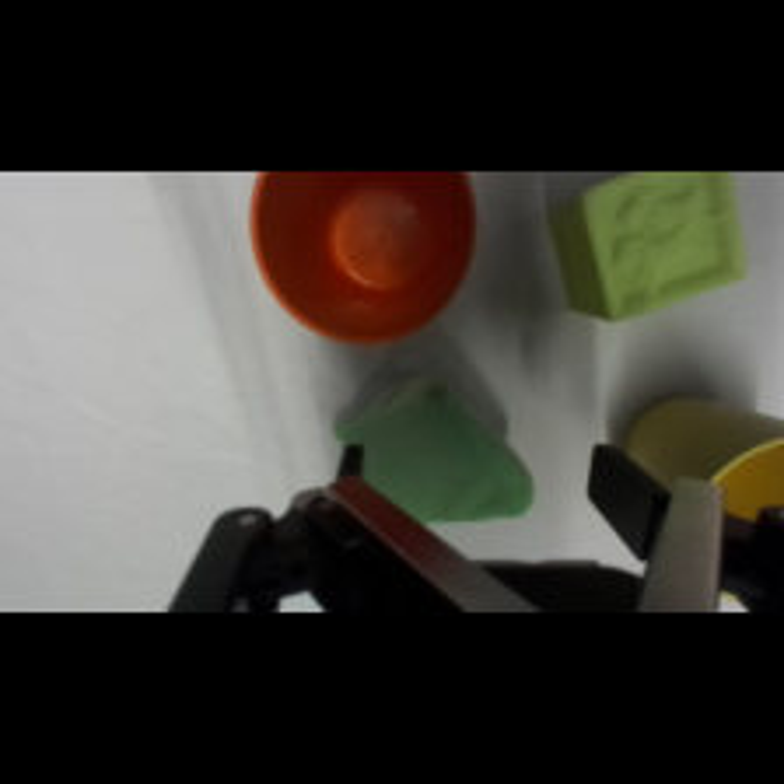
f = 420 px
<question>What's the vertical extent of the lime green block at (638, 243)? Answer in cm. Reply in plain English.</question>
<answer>It stands 5.1 cm high.</answer>
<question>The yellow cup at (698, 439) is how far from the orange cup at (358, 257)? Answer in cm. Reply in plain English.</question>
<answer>Looks like 18.6 cm.</answer>
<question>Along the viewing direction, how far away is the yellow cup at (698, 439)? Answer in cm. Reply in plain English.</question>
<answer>The yellow cup at (698, 439) sits about 19.2 cm away.</answer>
